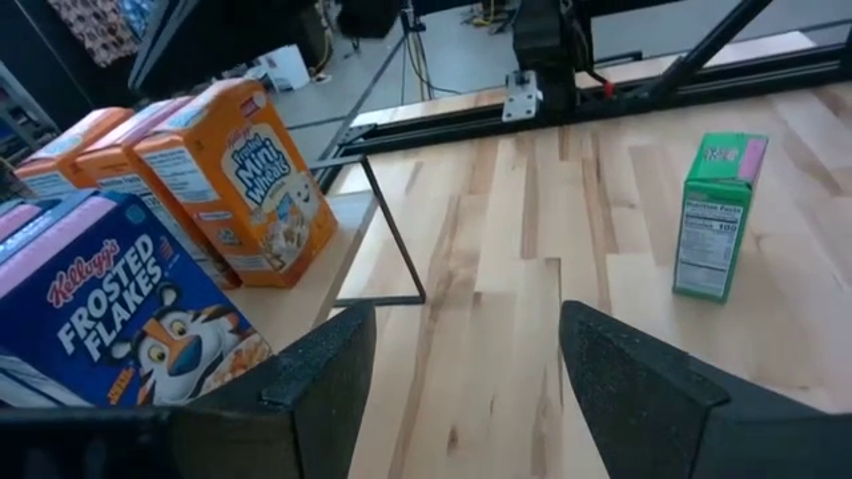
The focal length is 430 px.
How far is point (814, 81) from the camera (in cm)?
54.3
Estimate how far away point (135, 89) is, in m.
0.205
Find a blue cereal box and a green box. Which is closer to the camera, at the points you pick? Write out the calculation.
Blue cereal box: pixel (128, 334), depth ≈ 18.4 cm
Green box: pixel (720, 184), depth ≈ 29.8 cm
Depths: 18.4 < 29.8
Closer to the camera: blue cereal box
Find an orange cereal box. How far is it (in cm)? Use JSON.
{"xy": [111, 164], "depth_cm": 25.4}
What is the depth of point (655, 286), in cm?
39.3
